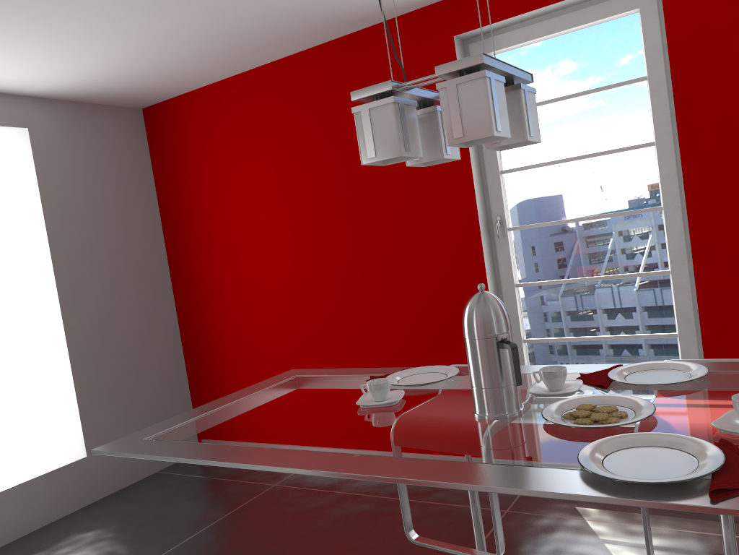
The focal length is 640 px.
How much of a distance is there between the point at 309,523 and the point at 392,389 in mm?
1880

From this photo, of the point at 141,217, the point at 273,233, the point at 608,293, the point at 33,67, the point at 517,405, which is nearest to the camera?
the point at 517,405

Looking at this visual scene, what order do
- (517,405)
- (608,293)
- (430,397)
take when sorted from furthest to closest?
(608,293)
(430,397)
(517,405)

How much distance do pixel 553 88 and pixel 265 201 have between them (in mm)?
1931

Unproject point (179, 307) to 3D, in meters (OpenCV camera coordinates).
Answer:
(-1.42, 0.22, 4.79)

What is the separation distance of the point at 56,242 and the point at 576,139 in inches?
125

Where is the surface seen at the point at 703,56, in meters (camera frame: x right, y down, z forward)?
(1.46, -0.96, 2.79)

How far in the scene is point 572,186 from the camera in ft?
10.8

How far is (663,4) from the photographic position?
2845 millimetres

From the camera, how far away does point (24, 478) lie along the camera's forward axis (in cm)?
384

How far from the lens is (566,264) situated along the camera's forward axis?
3.35m

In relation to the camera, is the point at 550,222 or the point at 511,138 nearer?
the point at 511,138

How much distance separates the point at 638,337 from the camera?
3200mm

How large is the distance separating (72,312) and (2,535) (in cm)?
134

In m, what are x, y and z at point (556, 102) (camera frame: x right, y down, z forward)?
(0.95, -0.89, 3.27)

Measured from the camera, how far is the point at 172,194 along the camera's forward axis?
467cm

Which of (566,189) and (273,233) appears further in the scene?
(273,233)

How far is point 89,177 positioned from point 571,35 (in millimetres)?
3140

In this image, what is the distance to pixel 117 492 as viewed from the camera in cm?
423

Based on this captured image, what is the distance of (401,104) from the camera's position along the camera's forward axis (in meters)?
1.32

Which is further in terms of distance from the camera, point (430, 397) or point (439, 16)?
point (439, 16)

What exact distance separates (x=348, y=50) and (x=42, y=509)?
328 cm

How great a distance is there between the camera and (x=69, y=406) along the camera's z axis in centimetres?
413
